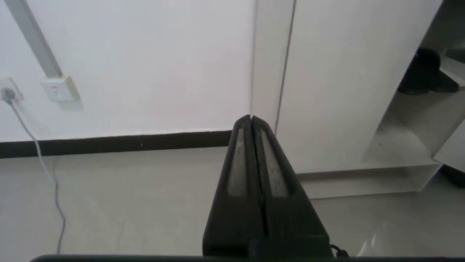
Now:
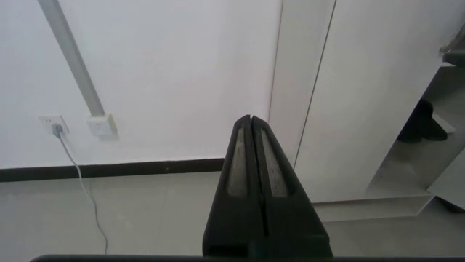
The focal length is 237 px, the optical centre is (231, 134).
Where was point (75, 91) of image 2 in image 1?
[24, 45]
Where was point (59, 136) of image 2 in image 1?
[10, 103]
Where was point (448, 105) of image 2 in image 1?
[455, 53]
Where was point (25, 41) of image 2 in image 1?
out of view
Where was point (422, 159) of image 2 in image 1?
[426, 122]
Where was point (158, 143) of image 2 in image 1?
[127, 112]
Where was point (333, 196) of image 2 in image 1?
[326, 164]
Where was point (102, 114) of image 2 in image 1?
[60, 75]
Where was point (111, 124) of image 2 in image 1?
[71, 88]
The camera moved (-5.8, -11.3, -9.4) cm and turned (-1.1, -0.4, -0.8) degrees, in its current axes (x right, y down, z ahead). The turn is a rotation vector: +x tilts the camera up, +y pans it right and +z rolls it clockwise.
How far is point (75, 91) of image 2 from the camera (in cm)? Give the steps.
Same point in image 1: (24, 45)
Lens distortion: small
Corrected for the turn = (24, 45) rotated by (1.1, 0.4, 0.8) degrees = (27, 37)
Parallax in y = 37 - 91 = -54 px
Pixels from centre = 37 - 134 = -97 px
Depth = (focal length · move down - pixels from centre · move ahead) / parallax = (237 · (-11.3) - (-97) · (-9.4)) / (-54) = (-2678.1 - 911.8) / (-54) = -3589.9 / (-54) = 66.5 cm
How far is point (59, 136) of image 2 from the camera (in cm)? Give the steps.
Same point in image 1: (10, 103)
Lens distortion: small
Corrected for the turn = (10, 103) rotated by (1.1, 0.4, 0.8) degrees = (13, 96)
Parallax in x = 13 - 59 = -46 px
Pixels from centre = 13 - 231 = -218 px
Depth = (focal length · move right - pixels from centre · move ahead) / parallax = (237 · (-5.8) - (-218) · (-9.4)) / (-46) = (-1374.6 - 2049.2) / (-46) = -3423.8 / (-46) = 74.4 cm
